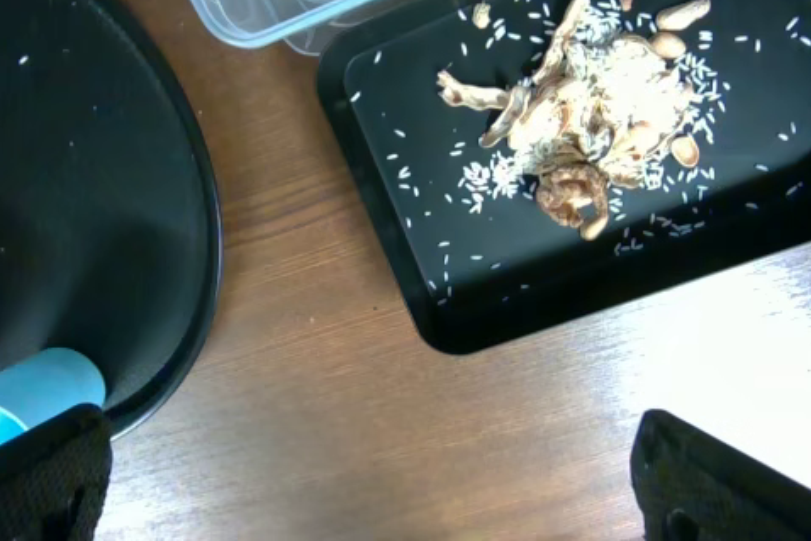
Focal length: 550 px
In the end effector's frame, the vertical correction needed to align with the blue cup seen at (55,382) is 15 cm down.
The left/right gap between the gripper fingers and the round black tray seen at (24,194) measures 22 cm left.
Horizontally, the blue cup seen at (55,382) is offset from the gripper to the left.
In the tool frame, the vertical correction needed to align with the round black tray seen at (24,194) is 5 cm down.
